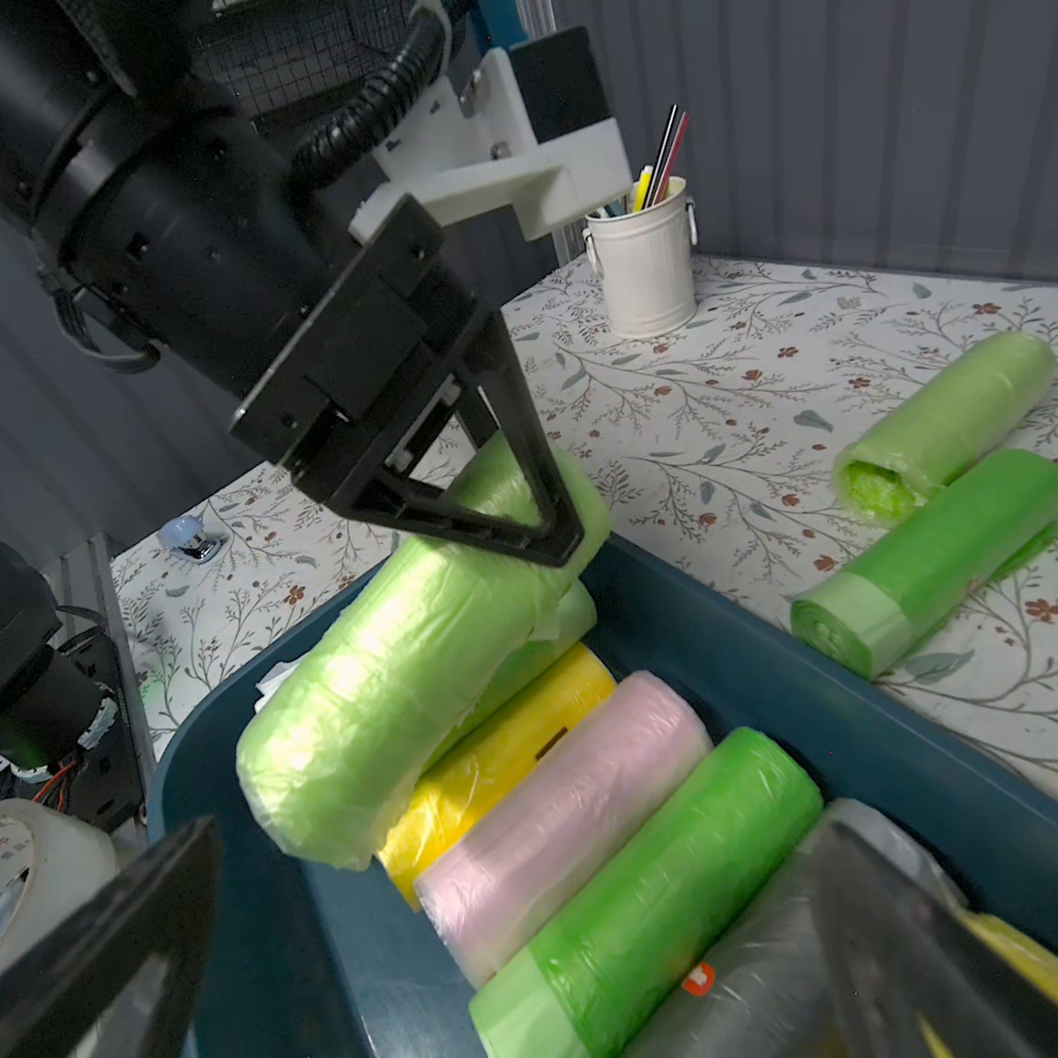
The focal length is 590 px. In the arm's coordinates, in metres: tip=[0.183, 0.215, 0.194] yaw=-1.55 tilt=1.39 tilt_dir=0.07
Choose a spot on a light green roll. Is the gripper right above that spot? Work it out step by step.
Light green roll: at (395, 659)
Going straight down, the gripper lands: below the picture
Error right in the picture: about -0.046 m
Error up in the picture: about 0.068 m
Picture right, in the arm's axes = (cos(yaw), sin(yaw)) = (cos(-1.55), sin(-1.55)) = (0.021, -1.000)
Picture up, in the arm's axes = (-sin(yaw), cos(yaw)) = (1.000, 0.021)
Move = error right * picture right + error up * picture up = -0.046 * (0.021, -1.000) + 0.068 * (1.000, 0.021) = (0.067, 0.047) m
Goal = tip + move = (0.183, 0.215) + (0.067, 0.047) = (0.250, 0.262) m
Length of the move = sqrt(0.067^2 + 0.047^2) = 0.082 m
Lined up (within 0.02 m)? 0.082 >= 0.02, so no
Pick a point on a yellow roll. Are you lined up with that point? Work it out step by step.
Yellow roll: at (506, 742)
Going straight down, the gripper lands: below the picture
Error right in the picture: about -0.046 m
Error up in the picture: about 0.112 m
Picture right, in the arm's axes = (cos(yaw), sin(yaw)) = (cos(-1.55), sin(-1.55)) = (0.021, -1.000)
Picture up, in the arm's axes = (-sin(yaw), cos(yaw)) = (1.000, 0.021)
Move = error right * picture right + error up * picture up = -0.046 * (0.021, -1.000) + 0.112 * (1.000, 0.021) = (0.111, 0.048) m
Goal = tip + move = (0.183, 0.215) + (0.111, 0.048) = (0.294, 0.263) m
Length of the move = sqrt(0.111^2 + 0.048^2) = 0.121 m
Lined up (within 0.02 m)? 0.121 >= 0.02, so no
